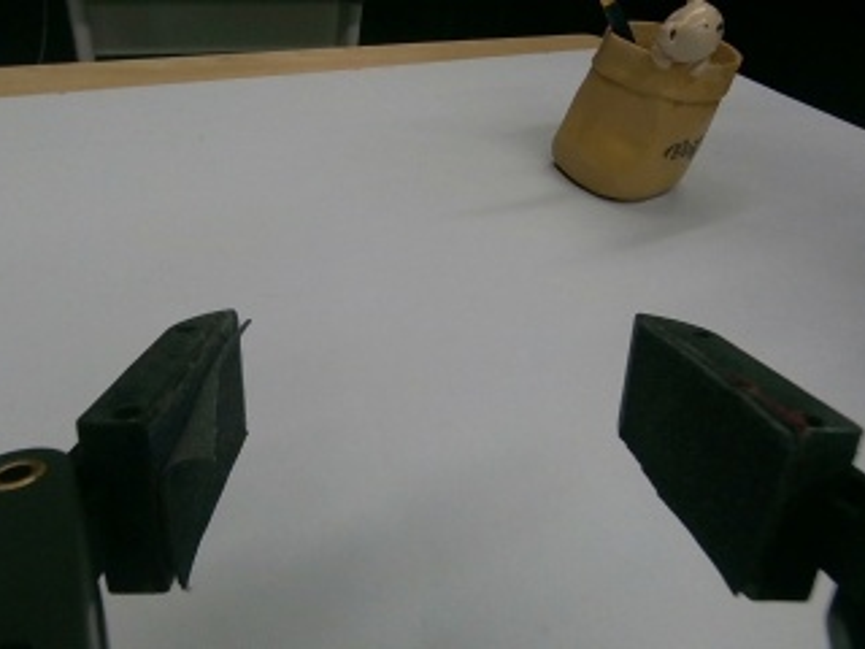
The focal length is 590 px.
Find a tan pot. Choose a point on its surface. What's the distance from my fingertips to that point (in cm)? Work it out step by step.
Where the fingertips would meet: at (425, 364), depth ≈ 11.4 cm
Tan pot: at (639, 114), depth ≈ 30.6 cm
Forward = object depth − fingertip depth = 30.6 − 11.4 = 19.2 cm
Right of the fingertips ≈ 12.8 cm
Down from the fingertips ≈ -11.8 cm
Distance = √(forward² + right² + down²) = √(19.2² + 12.8² + (-11.8)²) = 25.9 cm
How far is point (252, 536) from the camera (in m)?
0.162
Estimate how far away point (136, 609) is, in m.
0.144
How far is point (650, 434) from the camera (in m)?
0.092
